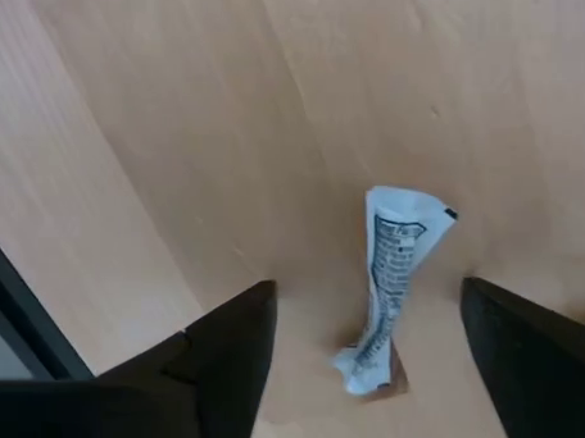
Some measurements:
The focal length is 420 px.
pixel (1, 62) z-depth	3.7 inches.
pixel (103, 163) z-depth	3.9 inches.
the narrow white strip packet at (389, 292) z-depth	4.0 inches.
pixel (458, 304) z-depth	4.1 inches.
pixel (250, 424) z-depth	3.4 inches.
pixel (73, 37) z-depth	3.5 inches.
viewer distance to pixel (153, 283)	4.3 inches.
